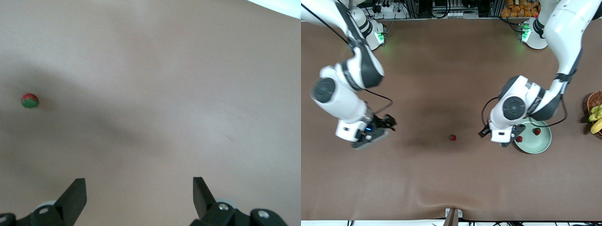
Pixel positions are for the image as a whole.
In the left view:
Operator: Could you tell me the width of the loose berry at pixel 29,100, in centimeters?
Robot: Approx. 3.8 cm
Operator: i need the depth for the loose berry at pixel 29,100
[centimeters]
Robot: Approx. 40.6 cm
